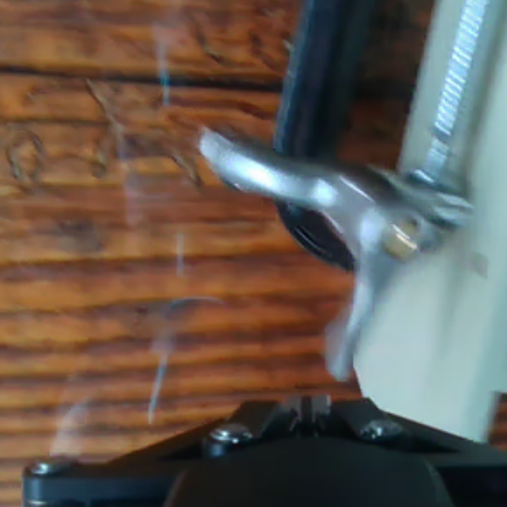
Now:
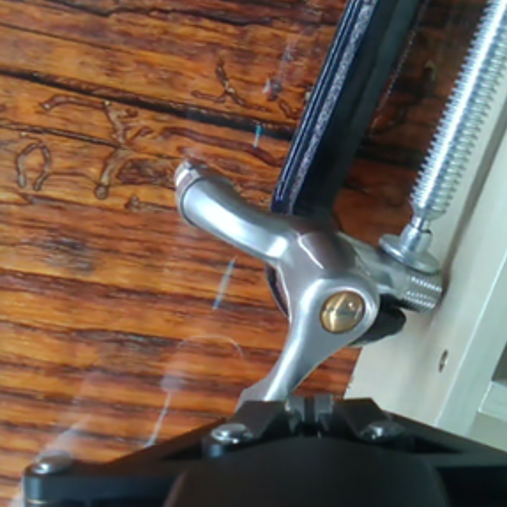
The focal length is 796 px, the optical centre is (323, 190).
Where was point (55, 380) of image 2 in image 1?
[82, 357]
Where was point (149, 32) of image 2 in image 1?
[122, 7]
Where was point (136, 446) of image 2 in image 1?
[174, 406]
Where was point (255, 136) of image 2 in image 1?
[242, 93]
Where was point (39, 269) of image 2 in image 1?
[49, 255]
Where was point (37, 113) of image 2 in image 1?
[22, 104]
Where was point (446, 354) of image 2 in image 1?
[483, 260]
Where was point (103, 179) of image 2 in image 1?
[98, 158]
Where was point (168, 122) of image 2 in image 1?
[155, 92]
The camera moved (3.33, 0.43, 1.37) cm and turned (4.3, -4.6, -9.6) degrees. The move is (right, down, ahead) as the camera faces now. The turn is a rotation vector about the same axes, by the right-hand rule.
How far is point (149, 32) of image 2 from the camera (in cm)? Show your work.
Match in image 1: (122, 7)
Lens distortion: small
With the camera's turn undone = (122, 7) rotated by (-4.3, 4.6, 9.6) degrees = (218, 46)
Shift in x = 218 - 149 = 69 px
Pixels from centre = 218 - 323 = -105 px
Depth = (focal length * move right - pixels from centre * move ahead) / shift = (796 * 3.33 - (-105) * 1.37) / 69 = (2650.68 - (-143.85)) / 69 = 2794.53 / 69 = 40.5 cm
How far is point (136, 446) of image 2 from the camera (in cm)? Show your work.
Match in image 1: (174, 406)
Lens distortion: small
With the camera's turn undone = (174, 406) rotated by (-4.3, 4.6, 9.6) degrees = (197, 445)
Shift in x = 197 - 136 = 61 px
Pixels from centre = 197 - 323 = -126 px
Depth = (focal length * move right - pixels from centre * move ahead) / shift = (796 * 3.33 - (-126) * 1.37) / 61 = (2650.68 - (-172.62)) / 61 = 2823.3 / 61 = 46.3 cm
